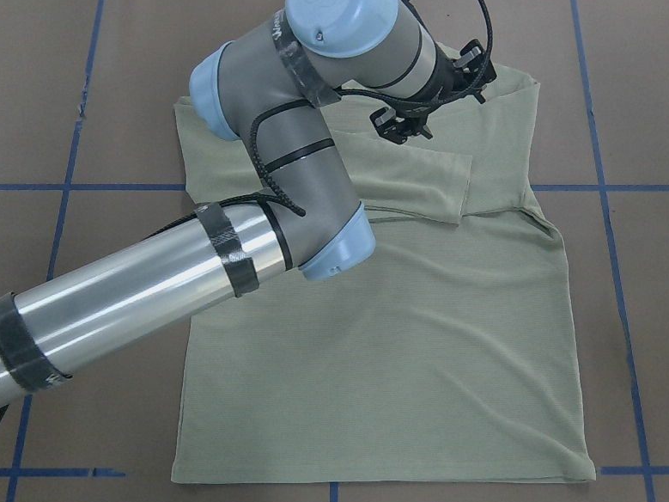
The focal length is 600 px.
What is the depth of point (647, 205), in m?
0.90
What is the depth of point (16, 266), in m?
0.85
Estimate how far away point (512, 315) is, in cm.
82.9
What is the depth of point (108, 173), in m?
0.90
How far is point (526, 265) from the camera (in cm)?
85.4
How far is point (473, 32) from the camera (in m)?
1.00
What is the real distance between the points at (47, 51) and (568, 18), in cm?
86.8
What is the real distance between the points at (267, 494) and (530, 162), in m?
0.60
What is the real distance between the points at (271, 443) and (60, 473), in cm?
26.8
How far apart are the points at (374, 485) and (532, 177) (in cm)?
49.6
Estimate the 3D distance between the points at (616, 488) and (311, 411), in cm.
39.7
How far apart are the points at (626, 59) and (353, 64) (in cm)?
69.3
